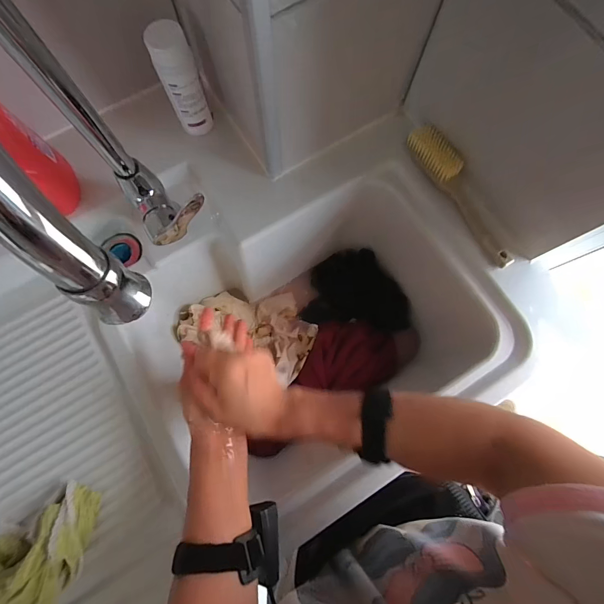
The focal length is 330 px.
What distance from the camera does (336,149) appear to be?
481 mm

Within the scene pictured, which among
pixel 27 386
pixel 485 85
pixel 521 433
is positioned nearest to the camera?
pixel 521 433

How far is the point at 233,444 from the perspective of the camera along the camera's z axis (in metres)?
0.349

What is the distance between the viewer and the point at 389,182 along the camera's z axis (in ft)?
1.653

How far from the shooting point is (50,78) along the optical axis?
9.58 inches

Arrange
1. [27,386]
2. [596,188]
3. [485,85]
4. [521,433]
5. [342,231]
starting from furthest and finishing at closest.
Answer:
[342,231] > [27,386] > [485,85] > [596,188] > [521,433]

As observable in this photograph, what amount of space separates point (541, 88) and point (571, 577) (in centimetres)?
42.9

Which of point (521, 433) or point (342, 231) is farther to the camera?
point (342, 231)

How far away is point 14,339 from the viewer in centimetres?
48.1

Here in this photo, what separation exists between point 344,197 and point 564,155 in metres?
0.270

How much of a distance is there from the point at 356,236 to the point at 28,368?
0.537 meters

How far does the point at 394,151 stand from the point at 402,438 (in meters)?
0.408

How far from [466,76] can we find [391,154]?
12.6 centimetres

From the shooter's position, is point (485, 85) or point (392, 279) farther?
point (392, 279)

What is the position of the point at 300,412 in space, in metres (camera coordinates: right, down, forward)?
(-0.002, 0.110, 0.332)

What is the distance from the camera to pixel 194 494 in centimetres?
32.1

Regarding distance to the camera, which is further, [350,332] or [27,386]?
[350,332]

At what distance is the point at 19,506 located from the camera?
41.2 centimetres

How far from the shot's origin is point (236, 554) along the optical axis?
0.295m

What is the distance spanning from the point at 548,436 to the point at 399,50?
440 mm

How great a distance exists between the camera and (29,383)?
17.84 inches

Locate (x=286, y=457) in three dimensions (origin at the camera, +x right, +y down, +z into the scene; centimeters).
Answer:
(-2.7, 26.6, 57.0)

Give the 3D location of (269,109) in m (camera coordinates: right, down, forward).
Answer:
(-0.034, -0.205, 0.355)
